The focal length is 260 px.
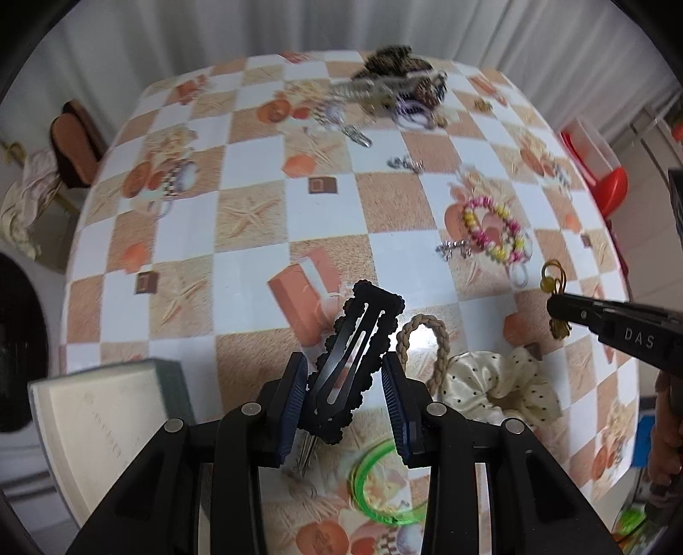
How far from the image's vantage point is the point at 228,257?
0.20 metres

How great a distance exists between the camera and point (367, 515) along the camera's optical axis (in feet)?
0.49

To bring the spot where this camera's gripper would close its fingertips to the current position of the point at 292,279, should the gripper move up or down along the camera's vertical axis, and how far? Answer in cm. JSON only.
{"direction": "up", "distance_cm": 4.4}

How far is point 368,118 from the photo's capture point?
0.26 m

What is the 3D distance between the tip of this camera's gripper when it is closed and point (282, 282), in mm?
90

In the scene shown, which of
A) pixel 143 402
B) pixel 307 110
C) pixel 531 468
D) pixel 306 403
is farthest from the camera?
pixel 307 110

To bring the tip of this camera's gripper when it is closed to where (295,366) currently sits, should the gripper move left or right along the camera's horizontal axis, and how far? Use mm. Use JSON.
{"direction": "left", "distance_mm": 20}

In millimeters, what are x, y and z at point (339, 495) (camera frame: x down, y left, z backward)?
(152, 4, -154)

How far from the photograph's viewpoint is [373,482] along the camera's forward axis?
159 millimetres

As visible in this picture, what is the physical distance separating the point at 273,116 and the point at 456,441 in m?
0.33

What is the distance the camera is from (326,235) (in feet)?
0.69

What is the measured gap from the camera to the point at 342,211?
217 mm

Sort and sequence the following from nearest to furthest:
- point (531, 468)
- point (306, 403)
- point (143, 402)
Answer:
point (531, 468)
point (306, 403)
point (143, 402)

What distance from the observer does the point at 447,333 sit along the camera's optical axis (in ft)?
0.64

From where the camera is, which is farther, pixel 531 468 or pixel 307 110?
pixel 307 110

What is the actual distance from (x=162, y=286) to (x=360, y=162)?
21.4 cm

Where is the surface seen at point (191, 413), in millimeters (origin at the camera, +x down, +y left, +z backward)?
(91, 115, -157)

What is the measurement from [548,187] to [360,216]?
0.29m

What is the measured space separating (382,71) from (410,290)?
0.30 m

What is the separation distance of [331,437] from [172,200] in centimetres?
24.6

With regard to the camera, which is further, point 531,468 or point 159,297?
point 159,297

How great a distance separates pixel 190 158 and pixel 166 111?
0.479 feet

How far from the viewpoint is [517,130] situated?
295mm

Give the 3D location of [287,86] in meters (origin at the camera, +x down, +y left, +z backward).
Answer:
(-0.279, 0.077, -0.271)

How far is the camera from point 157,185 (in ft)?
0.69

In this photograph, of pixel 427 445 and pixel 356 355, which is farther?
pixel 356 355

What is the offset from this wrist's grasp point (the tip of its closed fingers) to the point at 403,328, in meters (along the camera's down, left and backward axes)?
(-0.007, -0.045, -0.063)
